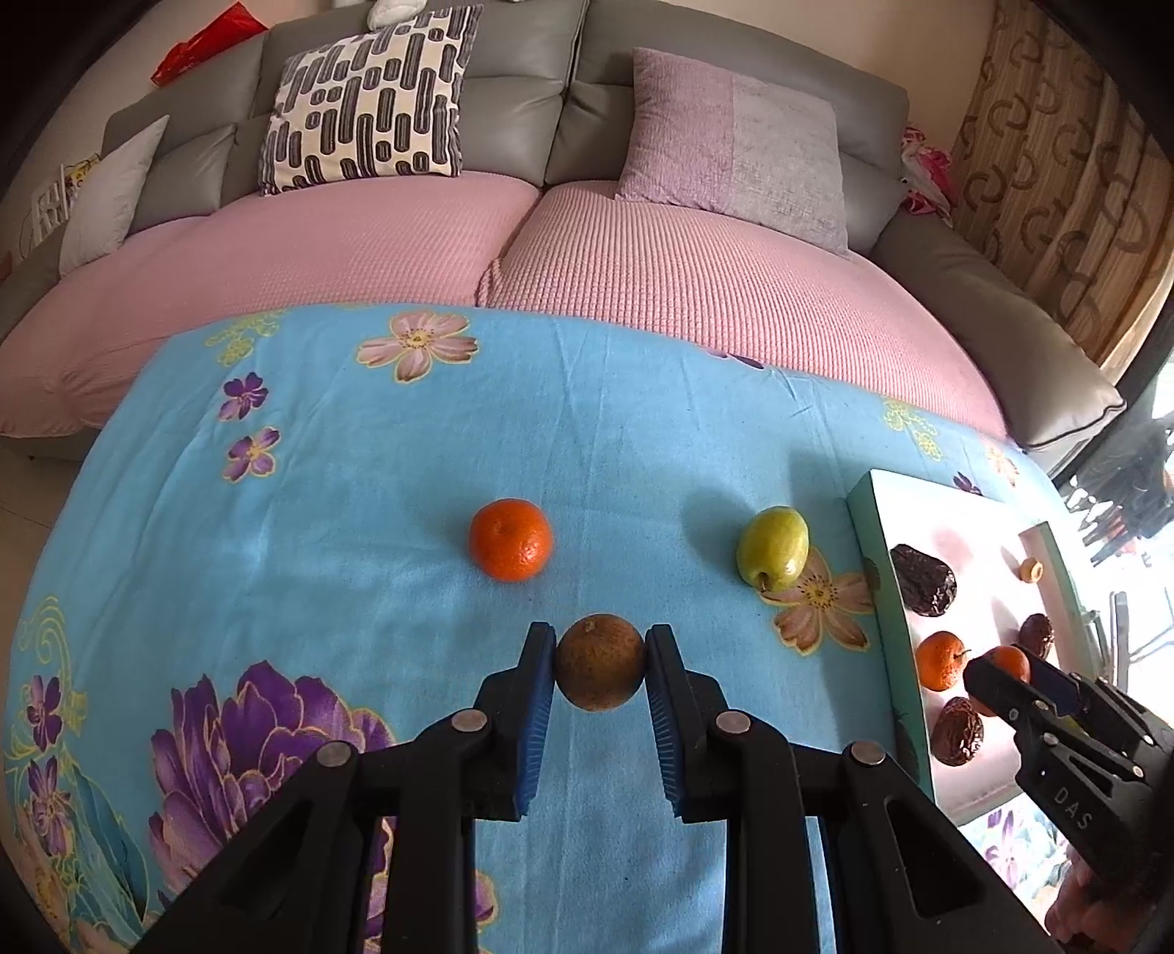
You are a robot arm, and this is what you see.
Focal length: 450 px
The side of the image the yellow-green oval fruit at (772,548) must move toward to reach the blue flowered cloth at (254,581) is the left.
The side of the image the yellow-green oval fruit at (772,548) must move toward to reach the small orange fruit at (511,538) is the left.
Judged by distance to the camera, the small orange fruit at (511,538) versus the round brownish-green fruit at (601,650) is farther.
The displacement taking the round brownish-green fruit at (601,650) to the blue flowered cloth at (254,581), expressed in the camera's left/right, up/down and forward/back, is 17 cm to the left, 0 cm up and 7 cm forward.
